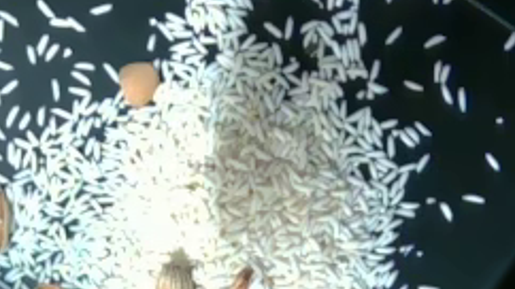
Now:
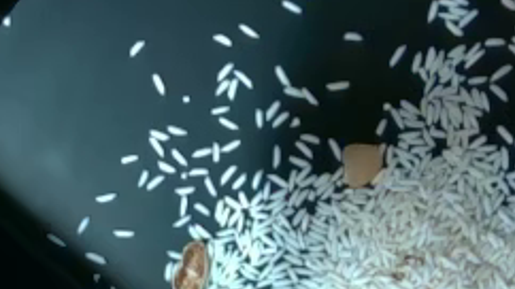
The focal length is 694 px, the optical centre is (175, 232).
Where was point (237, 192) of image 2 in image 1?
[24, 132]
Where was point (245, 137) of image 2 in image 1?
[21, 75]
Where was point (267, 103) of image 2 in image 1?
[35, 38]
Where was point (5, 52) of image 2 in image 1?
out of view
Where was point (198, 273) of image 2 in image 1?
[2, 219]
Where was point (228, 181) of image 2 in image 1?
[14, 122]
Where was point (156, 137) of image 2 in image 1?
out of view
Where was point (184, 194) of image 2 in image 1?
out of view
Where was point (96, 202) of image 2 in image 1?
out of view
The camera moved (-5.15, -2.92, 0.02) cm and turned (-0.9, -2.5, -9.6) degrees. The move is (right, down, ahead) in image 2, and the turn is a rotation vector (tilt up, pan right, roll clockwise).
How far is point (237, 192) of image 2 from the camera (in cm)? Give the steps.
In image 1: (24, 132)
Lens distortion: small
Corrected for the turn = (24, 132) rotated by (0.9, 2.5, 9.6) degrees = (74, 101)
Disparity in x = 74 - 237 = -163 px
Pixels from centre = 74 - 175 = -101 px
Depth = (focal length * move right - pixels from centre * move ahead) / disparity = (694 * (-5.15) - (-101) * 0.02) / (-163) = (-3574.1 - (-2.02)) / (-163) = -3572.08 / (-163) = 21.9 cm
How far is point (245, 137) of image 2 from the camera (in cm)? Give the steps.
In image 1: (21, 75)
Lens distortion: small
Corrected for the turn = (21, 75) rotated by (0.9, 2.5, 9.6) degrees = (81, 44)
Disparity in x = 81 - 245 = -164 px
Pixels from centre = 81 - 175 = -94 px
Depth = (focal length * move right - pixels from centre * move ahead) / disparity = (694 * (-5.15) - (-94) * 0.02) / (-164) = (-3574.1 - (-1.88)) / (-164) = -3572.22 / (-164) = 21.8 cm
